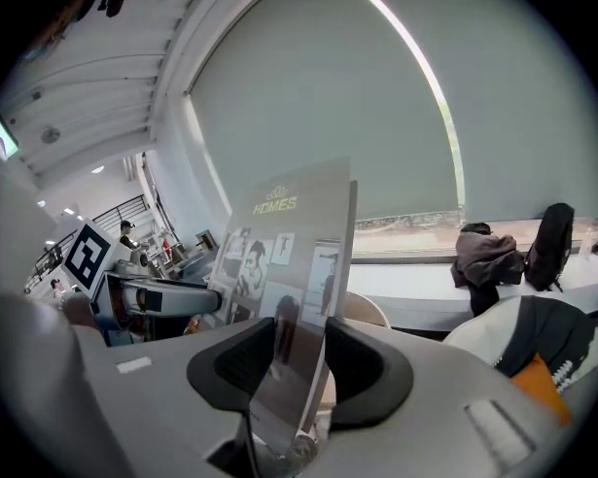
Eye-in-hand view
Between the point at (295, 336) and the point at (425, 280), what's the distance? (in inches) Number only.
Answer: 35.9
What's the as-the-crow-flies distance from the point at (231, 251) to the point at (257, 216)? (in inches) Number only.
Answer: 1.9
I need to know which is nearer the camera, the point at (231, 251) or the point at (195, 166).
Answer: point at (231, 251)
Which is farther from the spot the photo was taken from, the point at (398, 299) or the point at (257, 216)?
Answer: point at (398, 299)
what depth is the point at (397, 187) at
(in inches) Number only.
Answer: 24.4
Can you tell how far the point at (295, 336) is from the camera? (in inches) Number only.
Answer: 4.0
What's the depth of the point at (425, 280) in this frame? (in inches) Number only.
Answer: 25.9
